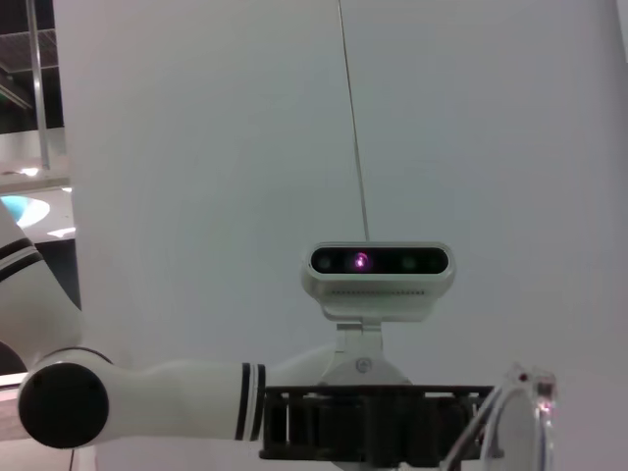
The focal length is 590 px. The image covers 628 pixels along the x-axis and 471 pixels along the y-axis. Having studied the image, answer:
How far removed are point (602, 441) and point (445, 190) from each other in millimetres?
385

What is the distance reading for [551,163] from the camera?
0.776m

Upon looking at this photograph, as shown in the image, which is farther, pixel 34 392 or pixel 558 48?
pixel 558 48

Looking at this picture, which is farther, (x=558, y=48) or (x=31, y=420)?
(x=558, y=48)

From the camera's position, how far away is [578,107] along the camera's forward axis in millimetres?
773

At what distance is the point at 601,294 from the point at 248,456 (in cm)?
50.6

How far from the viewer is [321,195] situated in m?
0.800

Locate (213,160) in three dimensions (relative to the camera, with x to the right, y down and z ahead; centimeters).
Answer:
(-14.5, -10.4, 80.5)

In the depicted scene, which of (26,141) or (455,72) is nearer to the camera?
(455,72)

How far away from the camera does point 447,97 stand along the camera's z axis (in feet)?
2.523

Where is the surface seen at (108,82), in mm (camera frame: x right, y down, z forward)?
(-286, -208, 807)

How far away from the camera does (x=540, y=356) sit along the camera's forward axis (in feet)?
2.582

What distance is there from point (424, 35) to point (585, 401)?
20.42 inches

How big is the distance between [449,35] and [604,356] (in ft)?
1.517

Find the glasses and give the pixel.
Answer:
(524, 412)

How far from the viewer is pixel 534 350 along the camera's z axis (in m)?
0.787

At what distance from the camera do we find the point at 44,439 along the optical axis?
1.375ft

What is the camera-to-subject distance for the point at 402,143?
2.570ft
